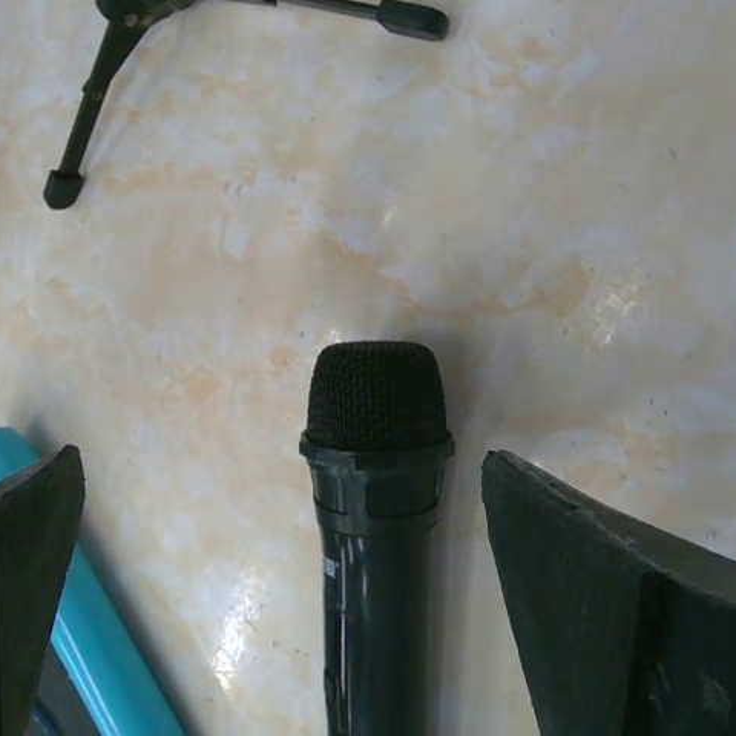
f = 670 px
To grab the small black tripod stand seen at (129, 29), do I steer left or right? left
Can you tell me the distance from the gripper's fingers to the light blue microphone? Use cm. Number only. 22.6
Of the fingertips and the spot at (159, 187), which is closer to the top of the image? the spot at (159, 187)
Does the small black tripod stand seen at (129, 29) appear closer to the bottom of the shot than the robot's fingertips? no
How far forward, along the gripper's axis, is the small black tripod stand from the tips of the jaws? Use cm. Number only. 22.2
